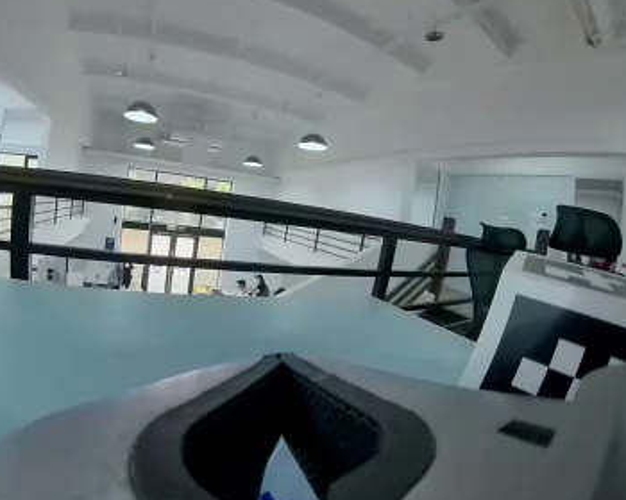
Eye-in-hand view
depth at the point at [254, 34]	341.8 cm
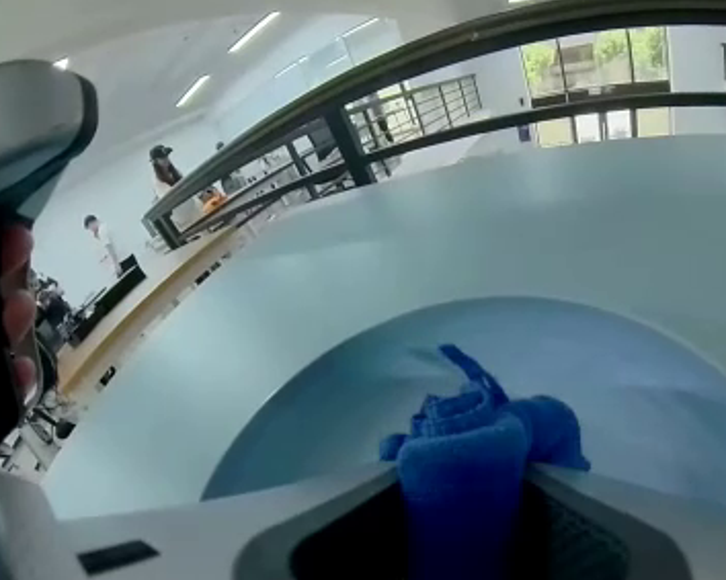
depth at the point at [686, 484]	5.8 cm
